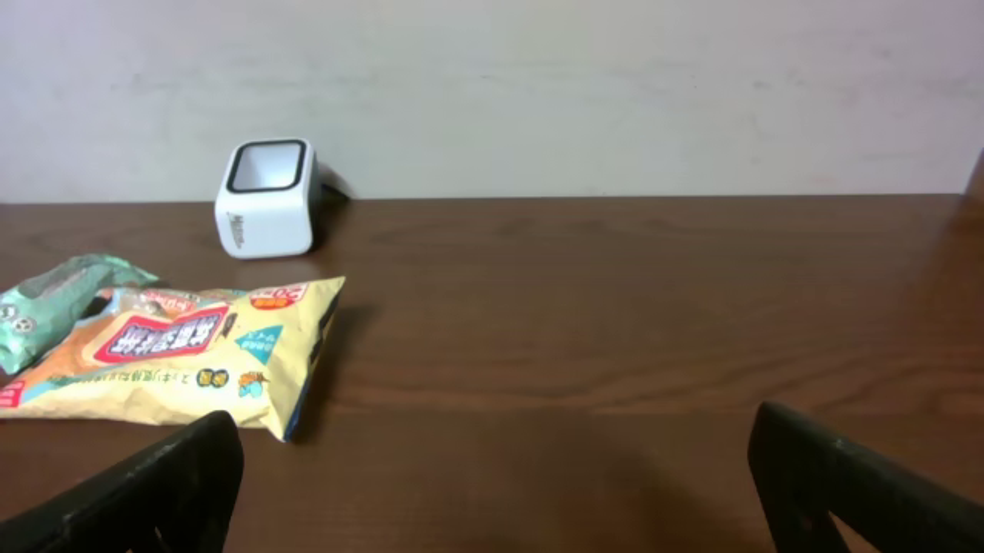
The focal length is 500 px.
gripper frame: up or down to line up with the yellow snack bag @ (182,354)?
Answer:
Down.
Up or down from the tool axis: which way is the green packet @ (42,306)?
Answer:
Down.
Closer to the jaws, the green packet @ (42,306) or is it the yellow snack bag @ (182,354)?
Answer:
The yellow snack bag.
